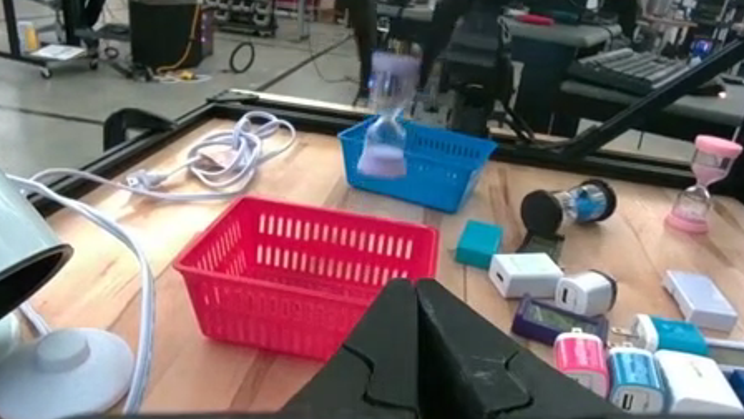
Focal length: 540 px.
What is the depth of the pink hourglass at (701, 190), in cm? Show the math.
Real size: about 10.6 cm
Endpoints: (685, 232), (721, 139)
Apparent size = sqrt((721 - 685)^2 + (232 - 139)^2) = 100 px
Depth = focal length * real size / apparent size = 540 * 10.6 / 100 = 57.2 cm
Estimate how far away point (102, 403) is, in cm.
27.3
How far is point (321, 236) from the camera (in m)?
0.404
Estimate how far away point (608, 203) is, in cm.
55.8
